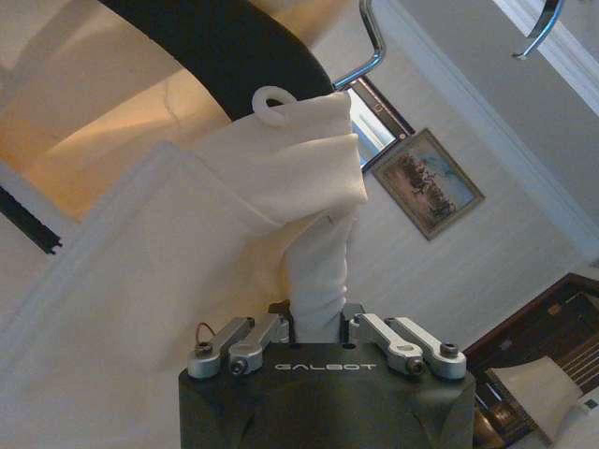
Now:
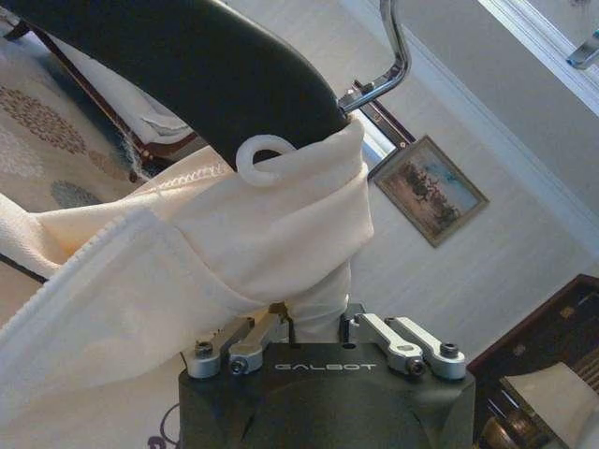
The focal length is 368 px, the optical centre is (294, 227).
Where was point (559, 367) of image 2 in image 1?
[544, 361]
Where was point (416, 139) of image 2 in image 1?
[415, 131]
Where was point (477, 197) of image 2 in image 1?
[473, 193]
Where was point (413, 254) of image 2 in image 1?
[407, 247]
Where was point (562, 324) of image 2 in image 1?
[548, 321]
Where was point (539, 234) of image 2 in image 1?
[532, 232]
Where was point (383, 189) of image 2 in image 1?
[380, 180]
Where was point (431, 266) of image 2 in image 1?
[425, 259]
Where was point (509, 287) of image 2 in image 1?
[500, 283]
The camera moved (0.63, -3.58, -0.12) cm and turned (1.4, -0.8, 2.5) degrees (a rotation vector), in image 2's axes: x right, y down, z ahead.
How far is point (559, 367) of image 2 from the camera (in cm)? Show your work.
In image 1: (544, 361)
Lens distortion: small
With the camera's turn undone = (544, 361) rotated by (-1.4, 0.8, -2.5) degrees = (560, 361)
Shift in y = 361 - 367 = -6 px, too small to triangulate
Depth by eye ≈ 199.2 cm
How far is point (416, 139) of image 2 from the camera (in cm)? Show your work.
In image 1: (415, 131)
Lens distortion: small
With the camera's turn undone = (415, 131) rotated by (-1.4, 0.8, -2.5) degrees = (416, 135)
Shift in y = 135 - 139 = -4 px, too small to triangulate
Depth by eye ≈ 325.5 cm
